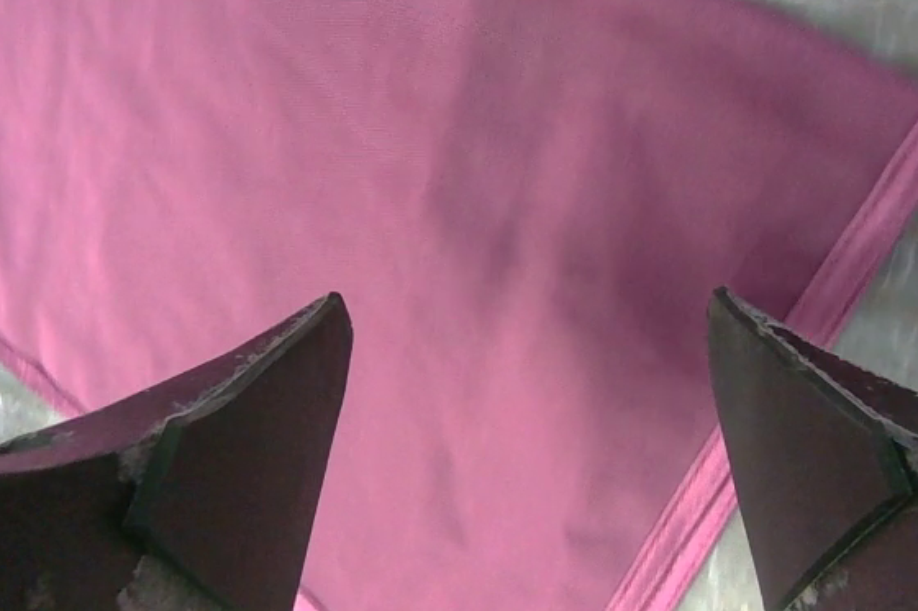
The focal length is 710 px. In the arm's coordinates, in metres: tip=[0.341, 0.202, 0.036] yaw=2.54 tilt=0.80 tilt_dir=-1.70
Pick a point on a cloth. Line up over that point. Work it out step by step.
Cloth: at (254, 76)
Spot straight below the gripper: (575, 279)
Error right in the image ≈ -0.101 m
Error up in the image ≈ 0.050 m
Image right, in the arm's axes = (cos(yaw), sin(yaw)) = (cos(2.54), sin(2.54)) = (-0.824, 0.566)
Image up, in the arm's axes = (-sin(yaw), cos(yaw)) = (-0.566, -0.824)
Move = error right * image right + error up * image up = -0.101 * (-0.824, 0.566) + 0.050 * (-0.566, -0.824) = (0.055, -0.098) m
Goal = tip + move = (0.341, 0.202) + (0.055, -0.098) = (0.396, 0.104) m
Length of the move = sqrt(0.055^2 + (-0.098)^2) = 0.112 m
Already lined up (within 0.02 m)? 0.112 >= 0.02, so no
